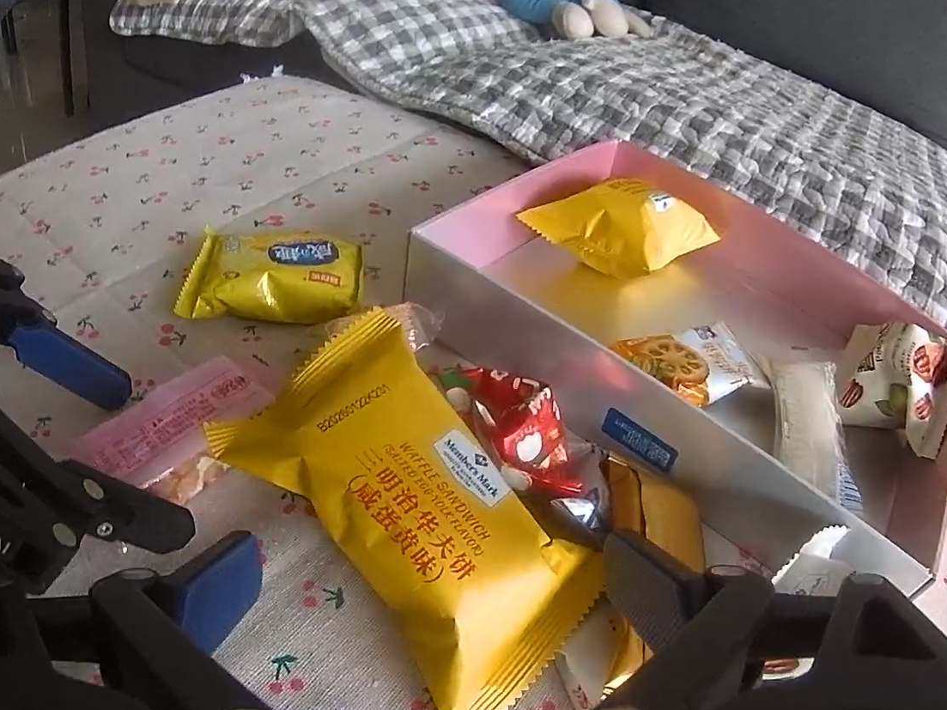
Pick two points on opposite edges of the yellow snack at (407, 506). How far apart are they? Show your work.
True size: about 11.3 cm
Endpoints: (295, 375), (543, 665)
Apparent size = sqrt((543 - 295)^2 + (665 - 375)^2) = 382 px
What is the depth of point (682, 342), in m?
0.280
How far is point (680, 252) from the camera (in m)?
0.343
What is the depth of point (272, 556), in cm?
20.1
